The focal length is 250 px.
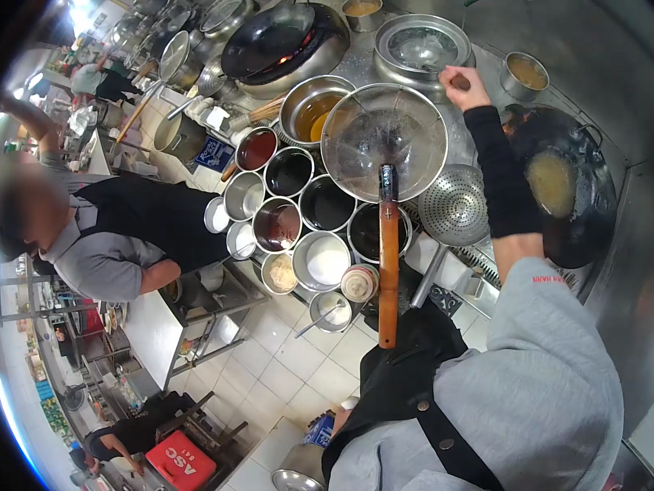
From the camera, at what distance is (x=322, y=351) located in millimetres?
1594

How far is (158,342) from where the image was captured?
3.217 feet

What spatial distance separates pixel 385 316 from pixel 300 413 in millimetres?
1657

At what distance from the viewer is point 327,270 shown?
0.74 meters

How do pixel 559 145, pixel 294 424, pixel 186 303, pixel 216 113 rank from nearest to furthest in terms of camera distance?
1. pixel 559 145
2. pixel 216 113
3. pixel 186 303
4. pixel 294 424

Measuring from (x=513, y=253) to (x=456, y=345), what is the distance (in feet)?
0.98

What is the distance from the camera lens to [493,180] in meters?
0.33

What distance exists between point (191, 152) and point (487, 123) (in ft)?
5.95

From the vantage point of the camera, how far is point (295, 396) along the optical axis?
5.540 feet

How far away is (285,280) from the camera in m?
0.76

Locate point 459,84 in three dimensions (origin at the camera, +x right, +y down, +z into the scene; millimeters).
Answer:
(232, -301, 344)

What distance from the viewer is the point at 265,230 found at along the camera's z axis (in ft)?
2.46

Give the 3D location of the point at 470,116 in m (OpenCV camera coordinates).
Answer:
(0.252, -0.239, 0.358)

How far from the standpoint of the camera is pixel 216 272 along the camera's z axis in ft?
5.23

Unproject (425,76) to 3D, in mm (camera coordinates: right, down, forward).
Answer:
(303, -558, 638)

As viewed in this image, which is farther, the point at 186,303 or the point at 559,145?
the point at 186,303

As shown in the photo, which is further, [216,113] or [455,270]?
[216,113]

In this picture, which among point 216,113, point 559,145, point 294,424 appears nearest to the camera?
point 559,145

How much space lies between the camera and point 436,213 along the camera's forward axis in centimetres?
69.0

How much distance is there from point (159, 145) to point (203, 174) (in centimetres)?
62.1

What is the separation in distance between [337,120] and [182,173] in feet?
7.09

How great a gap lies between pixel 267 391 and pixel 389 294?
1771mm

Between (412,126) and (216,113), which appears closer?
(412,126)
